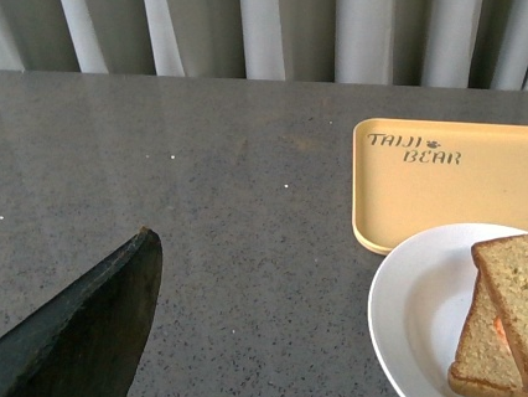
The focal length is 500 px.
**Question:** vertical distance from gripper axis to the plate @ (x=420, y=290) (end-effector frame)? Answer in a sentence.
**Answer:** Go 21.9 cm down.

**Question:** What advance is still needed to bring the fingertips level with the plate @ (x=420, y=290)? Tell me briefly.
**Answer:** 19.4 cm forward.

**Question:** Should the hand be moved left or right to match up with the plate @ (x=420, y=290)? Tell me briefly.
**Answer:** right

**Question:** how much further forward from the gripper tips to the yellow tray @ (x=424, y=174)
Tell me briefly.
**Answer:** Close to 36.4 cm.

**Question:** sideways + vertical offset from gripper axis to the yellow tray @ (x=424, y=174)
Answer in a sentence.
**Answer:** Move the gripper 11.2 cm right and 22.4 cm down.

